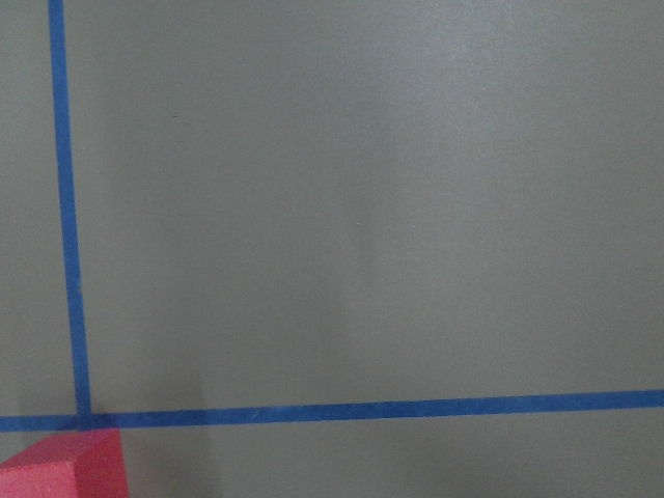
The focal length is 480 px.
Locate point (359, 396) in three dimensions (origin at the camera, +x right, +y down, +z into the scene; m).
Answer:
(0.016, 0.091, 0.290)

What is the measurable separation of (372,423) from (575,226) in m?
0.17

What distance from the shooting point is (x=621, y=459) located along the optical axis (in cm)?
27.7

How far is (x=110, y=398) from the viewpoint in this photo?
0.30 m

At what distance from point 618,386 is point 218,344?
0.782 feet

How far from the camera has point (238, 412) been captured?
295mm

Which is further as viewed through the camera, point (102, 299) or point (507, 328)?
point (102, 299)

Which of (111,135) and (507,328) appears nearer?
(507,328)

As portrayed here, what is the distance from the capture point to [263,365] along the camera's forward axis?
11.59 inches

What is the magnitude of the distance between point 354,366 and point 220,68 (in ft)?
0.66

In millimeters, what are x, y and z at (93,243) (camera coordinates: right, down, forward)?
(-151, -2, 304)

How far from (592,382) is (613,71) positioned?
18.1 cm

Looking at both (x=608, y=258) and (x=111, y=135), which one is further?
(x=111, y=135)

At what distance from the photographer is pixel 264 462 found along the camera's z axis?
294mm

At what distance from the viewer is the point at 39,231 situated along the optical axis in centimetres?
30.7

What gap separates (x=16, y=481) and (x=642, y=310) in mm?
362

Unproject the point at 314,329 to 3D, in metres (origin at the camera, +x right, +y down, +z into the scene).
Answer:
(-0.011, 0.050, 0.292)

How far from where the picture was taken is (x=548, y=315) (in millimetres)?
280

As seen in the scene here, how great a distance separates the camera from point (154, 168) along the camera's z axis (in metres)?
0.30

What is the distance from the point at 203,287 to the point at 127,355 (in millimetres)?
66

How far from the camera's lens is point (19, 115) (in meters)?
0.31
